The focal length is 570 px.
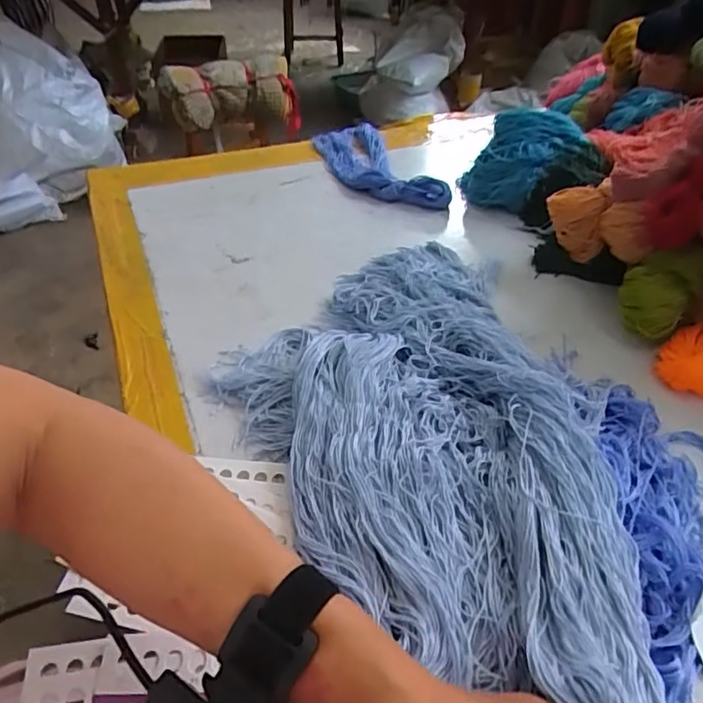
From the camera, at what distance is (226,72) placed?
67.90 inches

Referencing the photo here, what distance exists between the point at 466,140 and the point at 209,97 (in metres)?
1.07

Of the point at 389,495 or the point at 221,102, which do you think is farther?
the point at 221,102

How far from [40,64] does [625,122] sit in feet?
6.83

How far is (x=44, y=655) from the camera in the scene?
0.33 metres

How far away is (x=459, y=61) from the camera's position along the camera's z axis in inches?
92.54

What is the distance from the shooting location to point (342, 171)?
823 millimetres

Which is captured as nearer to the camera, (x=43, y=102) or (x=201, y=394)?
(x=201, y=394)

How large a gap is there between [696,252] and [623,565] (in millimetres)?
347

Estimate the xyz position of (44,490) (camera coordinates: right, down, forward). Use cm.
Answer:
(-14.1, 6.4, 26.2)

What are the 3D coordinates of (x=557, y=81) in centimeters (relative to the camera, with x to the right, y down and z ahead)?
(38.1, -50.0, 105.6)

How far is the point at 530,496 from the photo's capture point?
0.37 meters

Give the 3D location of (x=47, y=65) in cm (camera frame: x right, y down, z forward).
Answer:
(-109.8, -103.4, 206.4)

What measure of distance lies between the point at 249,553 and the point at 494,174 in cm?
61.8

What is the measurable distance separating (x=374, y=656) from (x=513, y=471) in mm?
195

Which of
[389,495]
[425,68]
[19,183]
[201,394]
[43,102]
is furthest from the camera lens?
[425,68]

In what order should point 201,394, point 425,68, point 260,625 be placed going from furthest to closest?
1. point 425,68
2. point 201,394
3. point 260,625

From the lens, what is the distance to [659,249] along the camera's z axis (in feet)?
1.84

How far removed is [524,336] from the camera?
22.44 inches

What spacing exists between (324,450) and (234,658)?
0.19 m

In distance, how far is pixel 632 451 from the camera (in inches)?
17.46

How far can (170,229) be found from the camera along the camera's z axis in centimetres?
71.9

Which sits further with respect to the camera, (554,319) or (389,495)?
(554,319)
